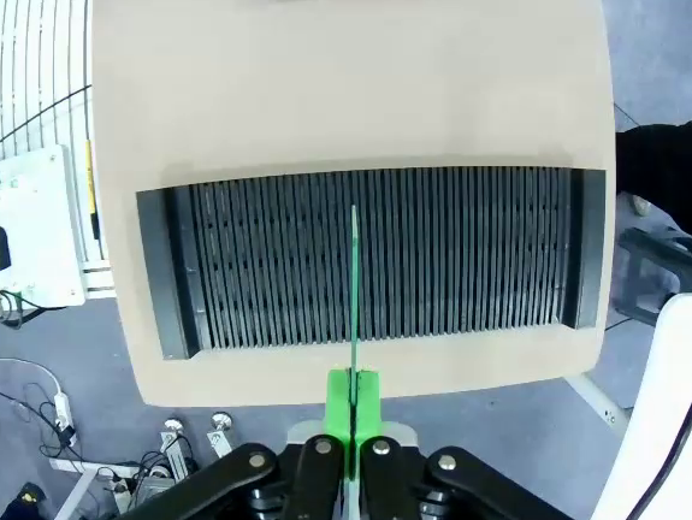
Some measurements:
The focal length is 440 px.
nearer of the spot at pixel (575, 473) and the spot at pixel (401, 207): spot at pixel (401, 207)
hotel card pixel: not in this picture
